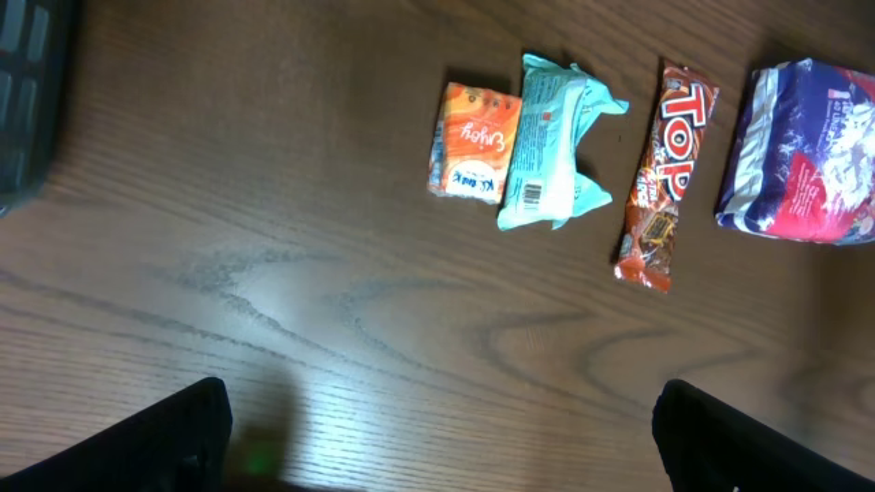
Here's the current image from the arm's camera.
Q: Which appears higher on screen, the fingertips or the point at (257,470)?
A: In the picture, the fingertips appear higher than the point at (257,470).
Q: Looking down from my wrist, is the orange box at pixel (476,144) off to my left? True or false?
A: false
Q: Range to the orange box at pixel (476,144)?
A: The depth at the orange box at pixel (476,144) is 29.7 cm.
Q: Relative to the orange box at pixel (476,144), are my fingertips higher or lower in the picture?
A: The fingertips are lower in the picture.
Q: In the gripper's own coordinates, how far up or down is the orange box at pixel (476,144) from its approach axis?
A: In the end effector frame, the vertical misalignment between the approach axis and the orange box at pixel (476,144) is 0.3 cm up.
